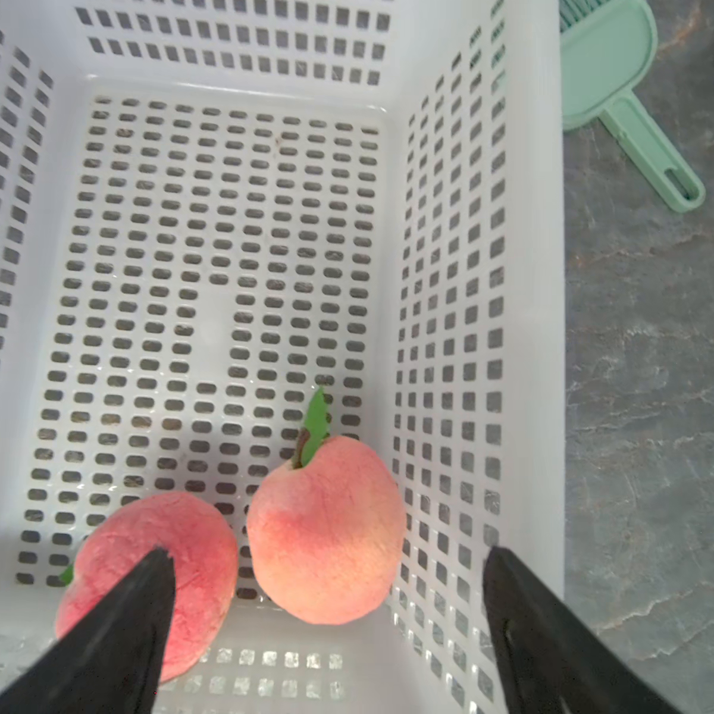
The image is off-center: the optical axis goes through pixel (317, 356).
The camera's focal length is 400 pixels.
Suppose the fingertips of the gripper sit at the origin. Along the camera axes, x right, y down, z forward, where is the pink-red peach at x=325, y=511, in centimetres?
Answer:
(-0.1, 0.9, 5.9)
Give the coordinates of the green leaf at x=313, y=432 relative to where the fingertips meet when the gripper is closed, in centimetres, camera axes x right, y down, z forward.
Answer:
(-0.6, -1.3, 9.2)
